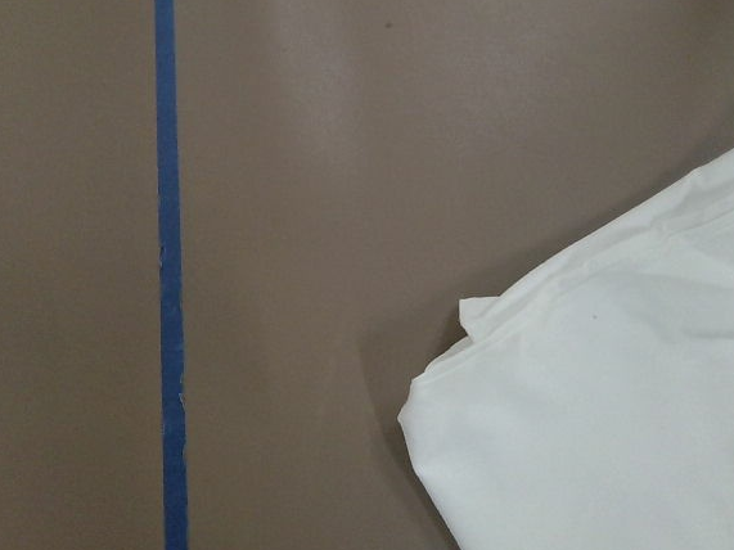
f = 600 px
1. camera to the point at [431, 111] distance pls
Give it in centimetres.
31.9
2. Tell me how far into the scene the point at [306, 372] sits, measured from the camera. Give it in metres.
0.277
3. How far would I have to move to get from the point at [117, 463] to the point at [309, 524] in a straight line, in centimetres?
8.7
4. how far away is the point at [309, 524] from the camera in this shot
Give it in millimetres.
262
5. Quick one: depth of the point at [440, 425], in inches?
10.6
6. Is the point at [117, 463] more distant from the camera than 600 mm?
No.
